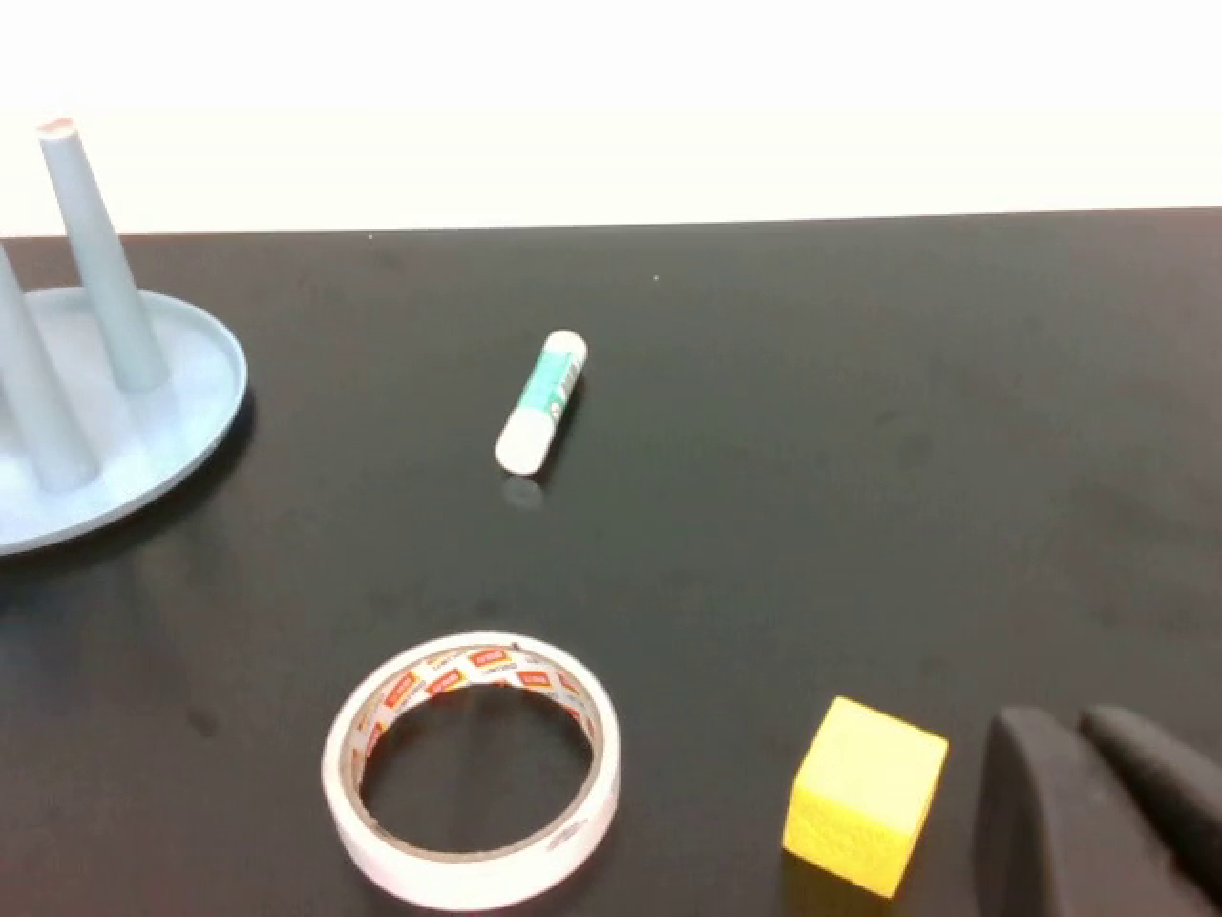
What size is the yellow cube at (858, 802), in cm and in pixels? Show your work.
Real size ≈ 5.0 cm
Edges: (831, 871), (893, 719)
Size in the image = √((893 − 831)² + (871 − 719)²) = 164 px
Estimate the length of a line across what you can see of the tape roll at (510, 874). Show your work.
Real size ≈ 9.4 cm
Edges: (321, 771), (619, 771)
Size in the image = 619 − 321 = 298 px
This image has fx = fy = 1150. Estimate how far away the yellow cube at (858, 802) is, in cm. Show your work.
Distance = focal length × real size ÷ size in the image = 1150 × 5.0 ÷ 164 = 35.1 cm
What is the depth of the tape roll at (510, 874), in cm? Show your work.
Distance = focal length × real size ÷ size in the image = 1150 × 9.4 ÷ 298 = 36.3 cm
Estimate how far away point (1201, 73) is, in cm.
66.0
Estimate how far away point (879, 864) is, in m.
0.342
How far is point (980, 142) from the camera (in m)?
0.688
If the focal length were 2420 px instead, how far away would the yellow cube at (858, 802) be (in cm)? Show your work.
Distance = focal length × real size ÷ size in the image = 2420 × 5.0 ÷ 164 = 73.8 cm
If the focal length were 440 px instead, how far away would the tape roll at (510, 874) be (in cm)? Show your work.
Distance = focal length × real size ÷ size in the image = 440 × 9.4 ÷ 298 = 13.9 cm
